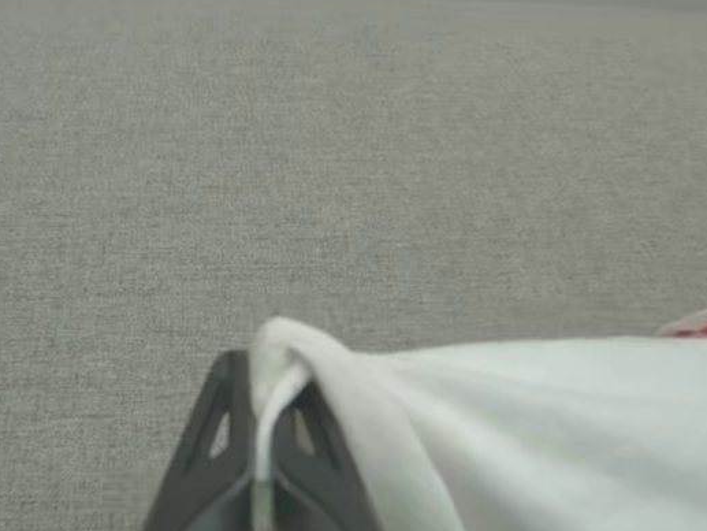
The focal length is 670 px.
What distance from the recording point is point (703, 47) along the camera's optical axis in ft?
1.30

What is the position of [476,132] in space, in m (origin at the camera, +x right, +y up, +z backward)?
(0.049, 0.055, -0.294)

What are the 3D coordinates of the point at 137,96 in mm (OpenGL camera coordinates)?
(-94, 75, -287)

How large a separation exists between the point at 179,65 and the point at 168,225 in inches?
4.52

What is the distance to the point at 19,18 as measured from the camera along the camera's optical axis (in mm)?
340

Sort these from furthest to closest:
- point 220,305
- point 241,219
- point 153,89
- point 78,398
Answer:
point 153,89, point 241,219, point 220,305, point 78,398

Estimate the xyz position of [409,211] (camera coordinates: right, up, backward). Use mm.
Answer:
(19, 19, -251)

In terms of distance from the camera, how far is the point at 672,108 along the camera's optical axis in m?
0.33

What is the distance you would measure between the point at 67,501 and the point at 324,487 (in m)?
0.12

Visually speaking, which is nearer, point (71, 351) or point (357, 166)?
point (71, 351)

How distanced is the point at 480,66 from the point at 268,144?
125 millimetres

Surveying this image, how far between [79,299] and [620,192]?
0.669 feet

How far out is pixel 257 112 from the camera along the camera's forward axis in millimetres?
287

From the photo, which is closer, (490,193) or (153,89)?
(490,193)

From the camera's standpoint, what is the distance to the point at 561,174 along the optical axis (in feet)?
0.92

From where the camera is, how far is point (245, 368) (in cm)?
9.2

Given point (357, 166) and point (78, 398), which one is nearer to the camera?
point (78, 398)

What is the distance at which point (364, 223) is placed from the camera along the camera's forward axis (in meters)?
0.24

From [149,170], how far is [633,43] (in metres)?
0.27

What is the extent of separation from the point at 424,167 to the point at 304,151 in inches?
1.86

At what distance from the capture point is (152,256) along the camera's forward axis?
0.717ft

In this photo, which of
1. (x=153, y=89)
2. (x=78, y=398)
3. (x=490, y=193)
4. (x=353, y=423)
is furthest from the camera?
(x=153, y=89)

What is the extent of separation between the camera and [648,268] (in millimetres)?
247
